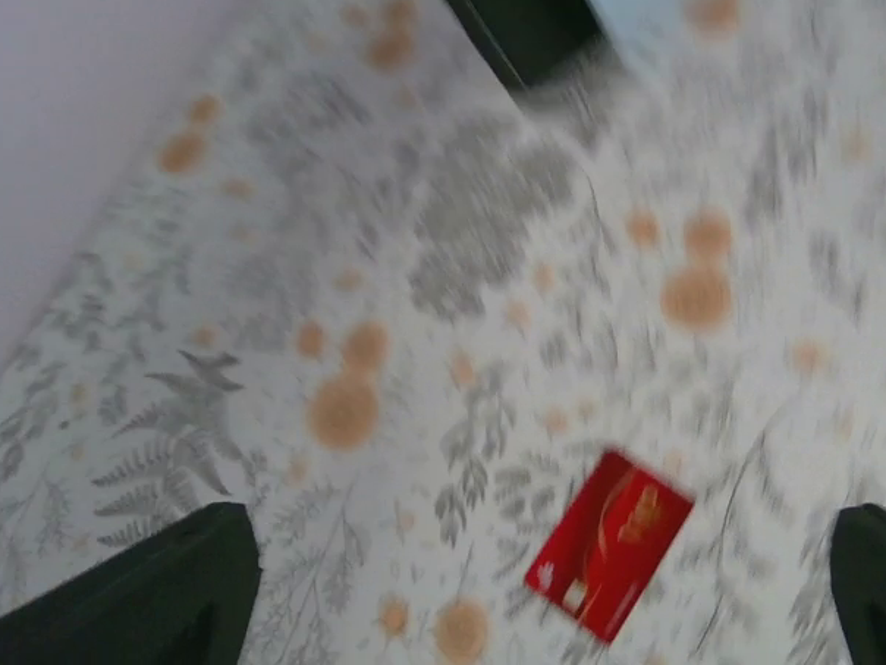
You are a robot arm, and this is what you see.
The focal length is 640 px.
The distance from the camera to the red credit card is 33.0 centimeters.
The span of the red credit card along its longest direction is 8.1 centimeters.
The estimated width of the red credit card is 5.3 centimeters.
